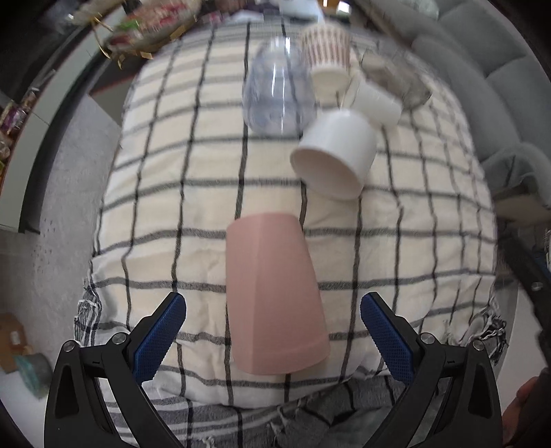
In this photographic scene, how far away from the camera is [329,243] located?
197mm

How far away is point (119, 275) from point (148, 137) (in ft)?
0.55

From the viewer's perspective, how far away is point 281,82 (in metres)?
0.16

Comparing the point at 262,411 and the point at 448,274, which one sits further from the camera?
the point at 448,274

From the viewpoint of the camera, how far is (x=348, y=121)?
15.1 centimetres

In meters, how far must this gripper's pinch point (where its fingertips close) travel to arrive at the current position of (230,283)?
0.04

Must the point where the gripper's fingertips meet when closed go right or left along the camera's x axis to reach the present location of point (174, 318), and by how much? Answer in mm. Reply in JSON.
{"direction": "left", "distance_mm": 47}

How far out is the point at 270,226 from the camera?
144 millimetres

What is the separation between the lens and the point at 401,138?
218 millimetres

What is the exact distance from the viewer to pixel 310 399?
17.9 cm

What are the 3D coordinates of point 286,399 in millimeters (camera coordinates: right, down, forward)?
(14, 176, 174)

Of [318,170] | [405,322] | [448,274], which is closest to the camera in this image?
[405,322]

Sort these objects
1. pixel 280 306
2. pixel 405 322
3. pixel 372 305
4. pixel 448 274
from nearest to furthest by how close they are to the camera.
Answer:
pixel 405 322, pixel 372 305, pixel 280 306, pixel 448 274

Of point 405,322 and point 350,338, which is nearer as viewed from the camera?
point 405,322

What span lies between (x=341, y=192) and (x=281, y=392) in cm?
20.9

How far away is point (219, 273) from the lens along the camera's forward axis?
0.623 ft

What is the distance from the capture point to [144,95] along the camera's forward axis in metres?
0.22

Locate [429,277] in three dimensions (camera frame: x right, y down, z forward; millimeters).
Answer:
(183, 50, 194)

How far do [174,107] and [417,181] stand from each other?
1.042 feet

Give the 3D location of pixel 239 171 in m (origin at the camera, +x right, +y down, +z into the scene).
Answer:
(-0.034, -0.063, 0.205)

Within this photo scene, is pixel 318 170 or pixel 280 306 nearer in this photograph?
pixel 280 306

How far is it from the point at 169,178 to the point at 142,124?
10.3cm

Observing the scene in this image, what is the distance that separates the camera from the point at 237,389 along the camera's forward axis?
0.570 feet

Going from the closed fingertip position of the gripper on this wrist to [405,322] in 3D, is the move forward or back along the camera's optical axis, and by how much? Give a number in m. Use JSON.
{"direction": "back", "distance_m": 0.057}

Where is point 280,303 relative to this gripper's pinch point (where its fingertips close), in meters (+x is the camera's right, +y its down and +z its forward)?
(0.005, 0.010, 0.001)

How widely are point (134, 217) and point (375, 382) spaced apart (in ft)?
1.09

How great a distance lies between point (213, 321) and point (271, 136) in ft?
0.65
